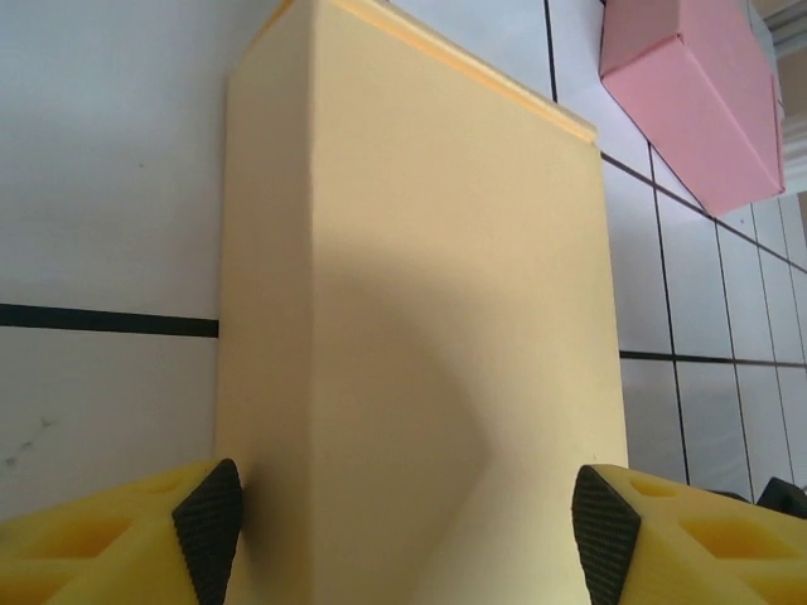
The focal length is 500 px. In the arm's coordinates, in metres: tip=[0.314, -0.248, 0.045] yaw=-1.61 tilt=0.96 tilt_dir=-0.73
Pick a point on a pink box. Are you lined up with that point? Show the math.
Pink box: pixel (685, 68)
Spot straight below the gripper: (408, 486)
Offset right in the picture ≈ 0.179 m
Offset up in the picture ≈ 0.180 m
Picture right, in the arm's axes = (cos(yaw), sin(yaw)) = (cos(-1.61), sin(-1.61)) = (-0.039, -0.999)
Picture up, in the arm's axes = (-sin(yaw), cos(yaw)) = (0.999, -0.039)
Move = offset right × picture right + offset up × picture up = 0.179 × (-0.039, -0.999) + 0.180 × (0.999, -0.039) = (0.173, -0.186) m
Target = tip + move = (0.314, -0.248) + (0.173, -0.186) = (0.487, -0.434) m
Distance to move = √(0.173² + (-0.186)²) = 0.254 m
Lined up (within 0.02 m)? 0.254 ≥ 0.02, so no
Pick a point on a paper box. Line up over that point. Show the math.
Paper box: pixel (419, 364)
Spot straight below the gripper: (408, 486)
Offset right in the picture ≈ 0.000 m
Offset up in the picture ≈ 0.023 m
Picture right, in the arm's axes = (cos(yaw), sin(yaw)) = (cos(-1.61), sin(-1.61)) = (-0.039, -0.999)
Picture up, in the arm's axes = (-sin(yaw), cos(yaw)) = (0.999, -0.039)
Move = offset right × picture right + offset up × picture up = 0.000 × (-0.039, -0.999) + 0.023 × (0.999, -0.039) = (0.023, -0.001) m
Target = tip + move = (0.314, -0.248) + (0.023, -0.001) = (0.337, -0.249) m
Distance to move = √(0.023² + (-0.001)²) = 0.023 m
Already lined up (within 0.02 m)? 0.023 ≥ 0.02, so no
